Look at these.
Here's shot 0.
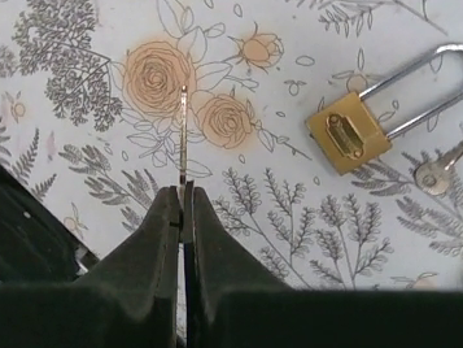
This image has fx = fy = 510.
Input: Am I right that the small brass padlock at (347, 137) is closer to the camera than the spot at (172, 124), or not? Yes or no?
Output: yes
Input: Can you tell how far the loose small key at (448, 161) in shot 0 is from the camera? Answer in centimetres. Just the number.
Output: 22.9
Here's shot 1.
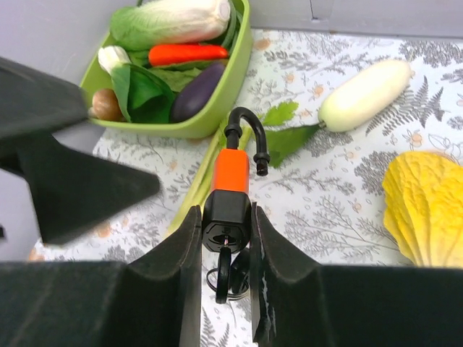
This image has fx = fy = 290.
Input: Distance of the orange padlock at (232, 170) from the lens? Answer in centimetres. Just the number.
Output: 13.7
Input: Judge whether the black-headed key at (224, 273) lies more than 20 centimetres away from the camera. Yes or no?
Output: no
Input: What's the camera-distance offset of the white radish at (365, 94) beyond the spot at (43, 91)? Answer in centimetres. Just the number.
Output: 27.4
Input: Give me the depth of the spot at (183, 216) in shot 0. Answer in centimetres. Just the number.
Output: 11.8
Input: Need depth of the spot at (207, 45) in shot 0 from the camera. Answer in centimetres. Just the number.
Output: 24.5
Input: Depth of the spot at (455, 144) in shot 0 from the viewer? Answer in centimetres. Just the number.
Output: 22.7
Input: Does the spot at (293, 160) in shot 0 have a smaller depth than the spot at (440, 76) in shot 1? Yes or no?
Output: yes
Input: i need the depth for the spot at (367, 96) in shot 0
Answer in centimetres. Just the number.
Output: 22.8
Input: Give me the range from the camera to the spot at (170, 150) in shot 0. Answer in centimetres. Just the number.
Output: 26.5
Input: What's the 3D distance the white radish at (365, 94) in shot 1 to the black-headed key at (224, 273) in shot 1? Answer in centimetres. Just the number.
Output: 32.2
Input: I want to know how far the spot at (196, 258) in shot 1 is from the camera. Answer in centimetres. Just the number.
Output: 10.0
